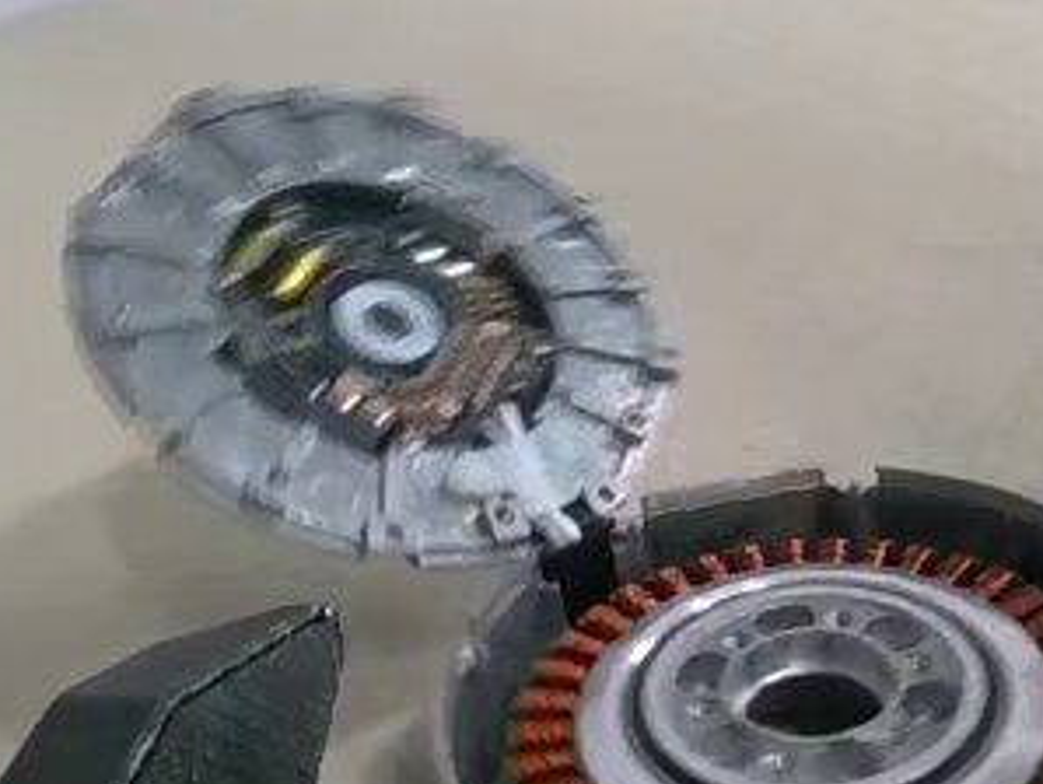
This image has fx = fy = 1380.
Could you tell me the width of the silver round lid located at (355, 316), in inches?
About 3.1 in
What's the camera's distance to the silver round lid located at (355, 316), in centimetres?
About 18.6 cm
